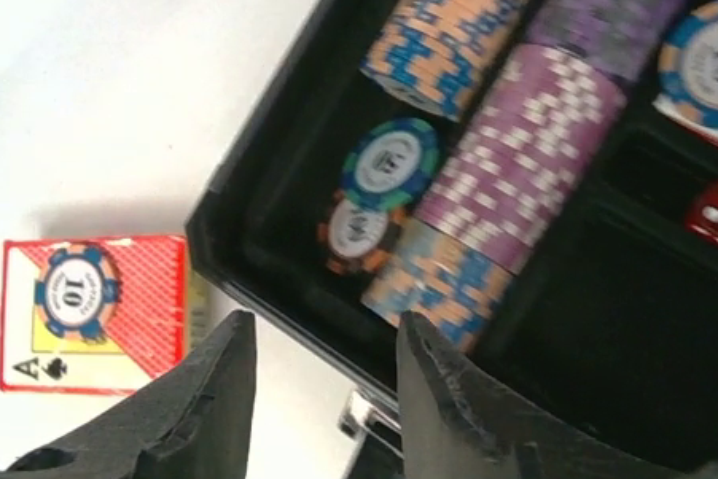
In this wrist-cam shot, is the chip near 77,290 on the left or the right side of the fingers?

Left, judging by the image.

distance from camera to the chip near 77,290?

The depth is 11.2 inches.

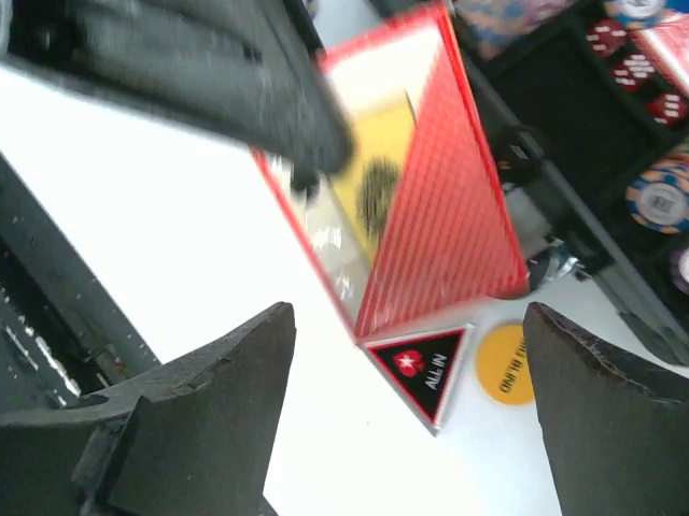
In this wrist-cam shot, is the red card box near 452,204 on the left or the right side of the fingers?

Right, judging by the image.

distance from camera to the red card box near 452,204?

The depth is 5.7 inches.

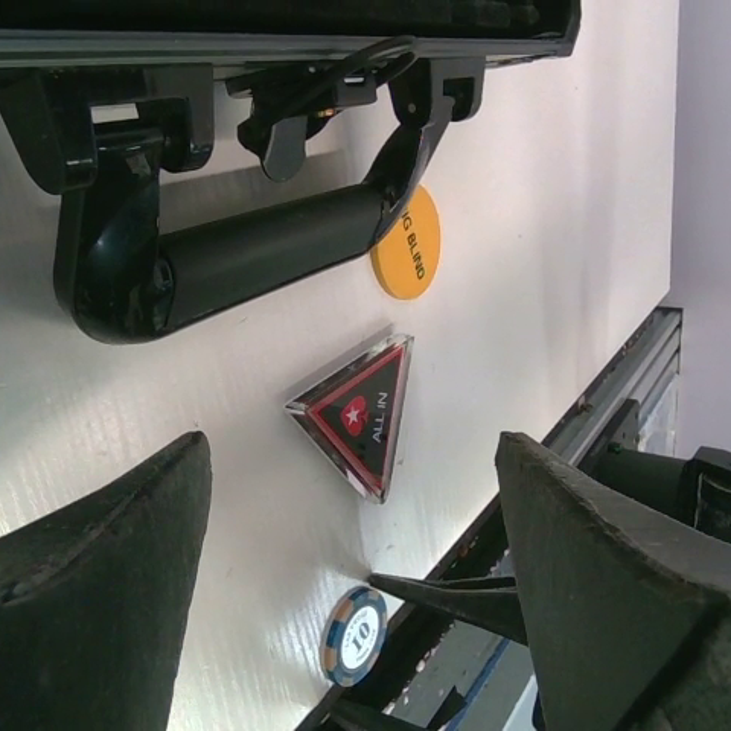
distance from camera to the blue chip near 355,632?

The depth is 10.6 inches.

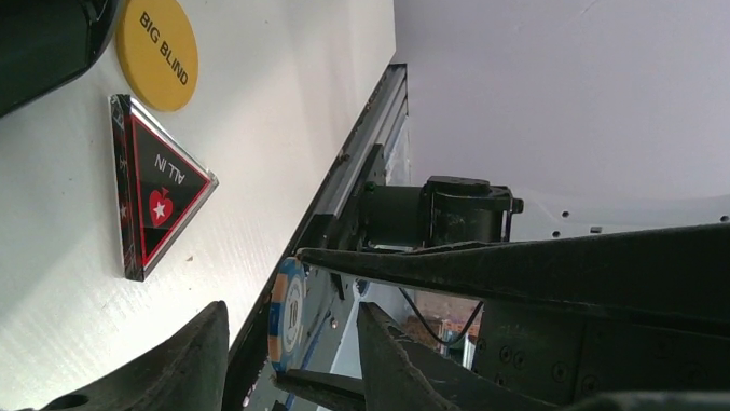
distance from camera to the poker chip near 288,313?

The depth is 6.0 inches.

